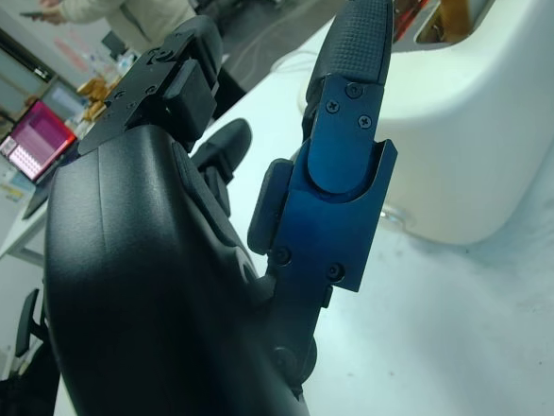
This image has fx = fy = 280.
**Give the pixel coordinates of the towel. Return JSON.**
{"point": null}

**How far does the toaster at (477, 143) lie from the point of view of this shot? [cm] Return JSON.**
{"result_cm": 15.4}

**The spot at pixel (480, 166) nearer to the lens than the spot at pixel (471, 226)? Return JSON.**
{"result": true}

